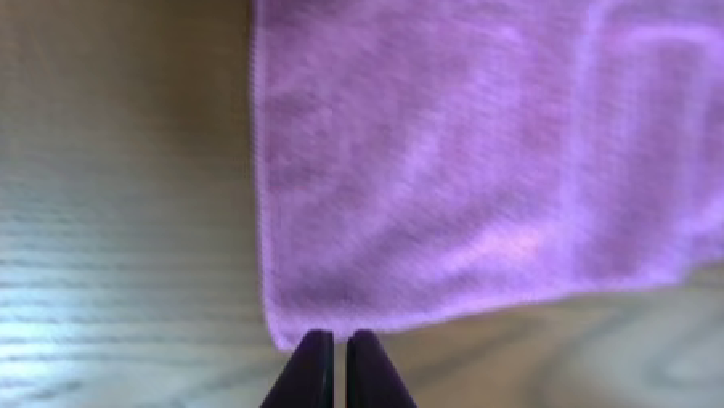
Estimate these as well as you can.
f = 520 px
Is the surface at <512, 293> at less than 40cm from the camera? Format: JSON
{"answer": true}
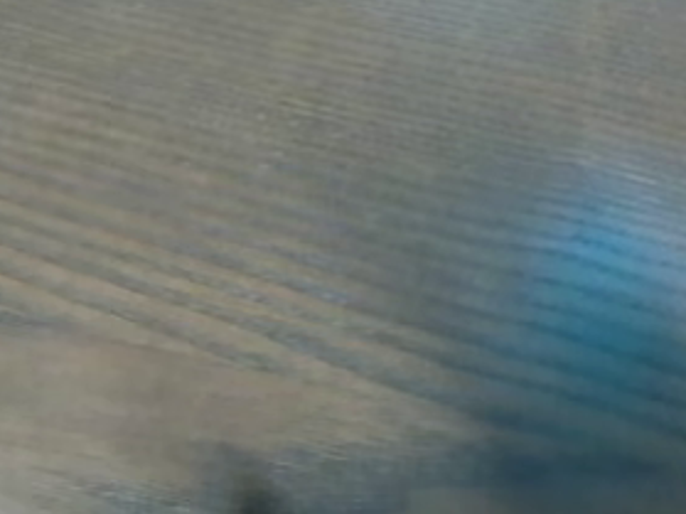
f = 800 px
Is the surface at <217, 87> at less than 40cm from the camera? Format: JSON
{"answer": true}
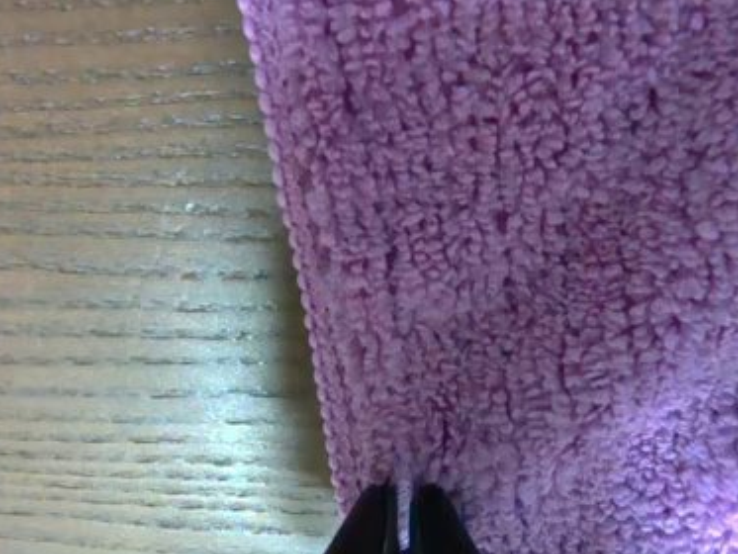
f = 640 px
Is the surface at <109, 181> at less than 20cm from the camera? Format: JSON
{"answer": true}
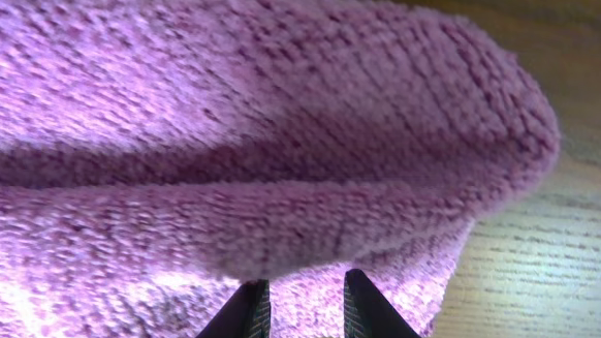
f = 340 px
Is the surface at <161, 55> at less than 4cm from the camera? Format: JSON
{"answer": false}
